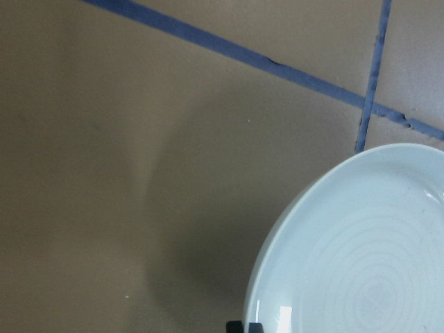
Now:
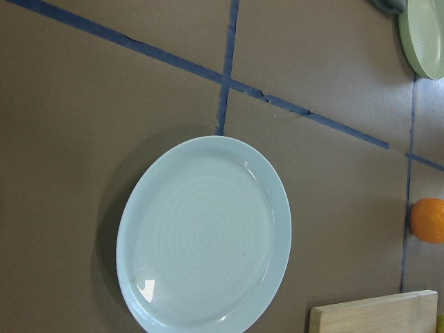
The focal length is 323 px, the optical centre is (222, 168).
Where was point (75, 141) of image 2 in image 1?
[212, 186]
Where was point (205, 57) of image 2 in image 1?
[348, 78]
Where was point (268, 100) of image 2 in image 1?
[410, 125]
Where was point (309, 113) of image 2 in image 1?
out of view
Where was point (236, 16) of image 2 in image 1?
[385, 24]
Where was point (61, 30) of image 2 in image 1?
[204, 57]
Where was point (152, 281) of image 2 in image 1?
out of view
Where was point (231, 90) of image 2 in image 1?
[372, 115]
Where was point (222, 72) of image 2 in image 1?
[365, 94]
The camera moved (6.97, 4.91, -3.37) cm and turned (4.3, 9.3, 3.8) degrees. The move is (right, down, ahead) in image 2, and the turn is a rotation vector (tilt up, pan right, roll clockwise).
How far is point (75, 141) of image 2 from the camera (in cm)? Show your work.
In image 1: (212, 186)
Lens distortion: small
Without the rotation = (212, 186) rotated by (-4.3, -9.3, -3.8) degrees = (161, 213)
Parallax in x = 161 - 75 = 86 px
Pixels from centre = 161 - 222 = -61 px
Depth = (focal length × move right - pixels from centre × move ahead) / parallax = (323 × 6.97 - (-61) × (-3.37)) / 86 = (2251.31 - 205.57) / 86 = 2045.74 / 86 = 23.8 cm
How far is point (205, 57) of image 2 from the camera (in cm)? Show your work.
In image 1: (348, 78)
Lens distortion: small
Without the rotation = (348, 78) rotated by (-4.3, -9.3, -3.8) degrees = (284, 101)
Parallax in x = 284 - 205 = 79 px
Pixels from centre = 284 - 222 = 62 px
Depth = (focal length × move right - pixels from centre × move ahead) / parallax = (323 × 6.97 - 62 × (-3.37)) / 79 = (2251.31 - (-208.94)) / 79 = 2460.25 / 79 = 31.1 cm
